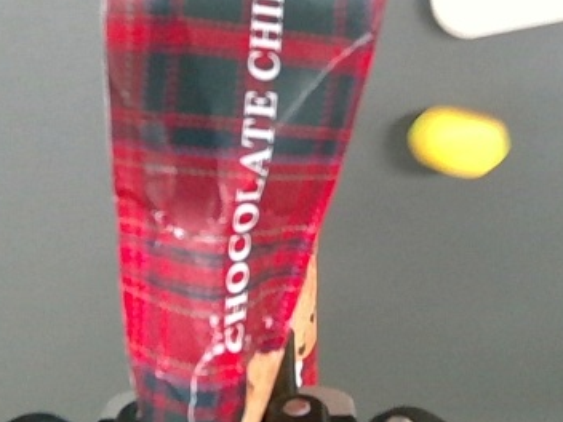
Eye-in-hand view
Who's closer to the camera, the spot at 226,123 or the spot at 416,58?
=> The spot at 226,123
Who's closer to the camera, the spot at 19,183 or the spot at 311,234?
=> The spot at 311,234
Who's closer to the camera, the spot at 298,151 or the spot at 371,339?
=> The spot at 298,151
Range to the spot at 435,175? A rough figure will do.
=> About 519 mm
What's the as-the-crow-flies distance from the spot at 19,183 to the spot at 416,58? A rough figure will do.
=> About 331 mm
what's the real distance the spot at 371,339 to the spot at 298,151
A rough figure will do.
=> About 511 mm
